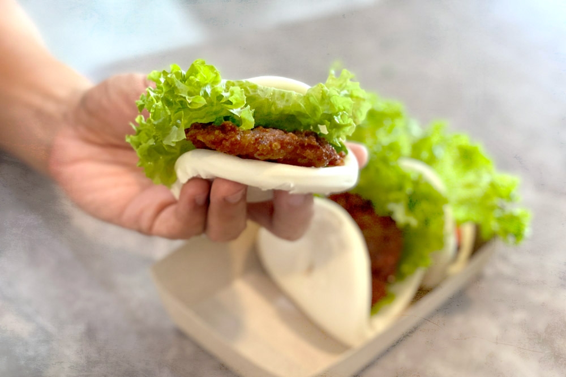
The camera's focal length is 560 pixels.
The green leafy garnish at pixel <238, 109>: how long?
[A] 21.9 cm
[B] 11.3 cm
B
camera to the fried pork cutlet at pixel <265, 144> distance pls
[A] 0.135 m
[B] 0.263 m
B
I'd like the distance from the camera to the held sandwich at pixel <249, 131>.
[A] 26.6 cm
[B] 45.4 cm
A
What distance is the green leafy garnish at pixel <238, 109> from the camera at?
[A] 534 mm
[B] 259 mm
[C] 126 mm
B
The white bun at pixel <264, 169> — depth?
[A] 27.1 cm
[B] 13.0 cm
A
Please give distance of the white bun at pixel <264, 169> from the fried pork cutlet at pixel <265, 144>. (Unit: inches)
0.5 in
